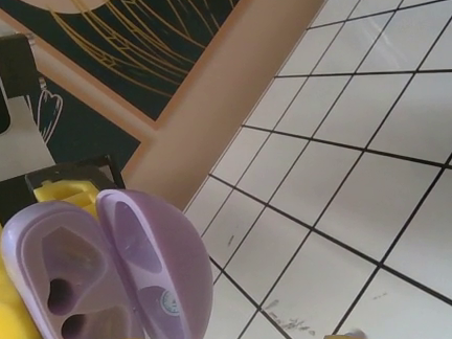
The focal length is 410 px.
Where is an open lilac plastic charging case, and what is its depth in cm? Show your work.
Position in the image: (102, 266)
Endpoints: (8, 272), (210, 276)
Span in pixels = √((210 - 8)² + (276 - 272)²) = 202 px
Real span ≈ 5.0 cm
Distance from the camera = focal length · real span / span in pixels = 410 · 5.0 / 202 = 10.1 cm
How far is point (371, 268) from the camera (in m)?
0.352
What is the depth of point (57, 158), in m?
0.672
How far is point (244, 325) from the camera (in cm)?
43.8
